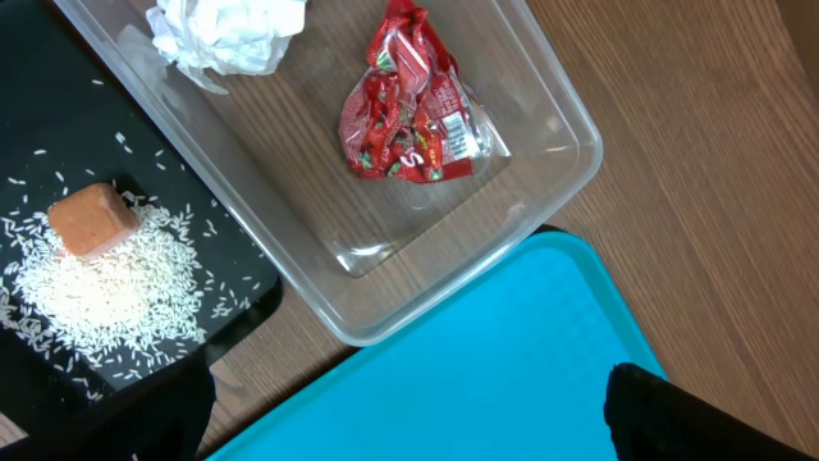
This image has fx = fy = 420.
Must the end effector translate rightward to align with the black tray at (67, 114)? Yes or no?

No.

From the tips of the fingers, how far forward along the approach axis is the black tray at (67, 114)?

0.21 meters from the fingertips.

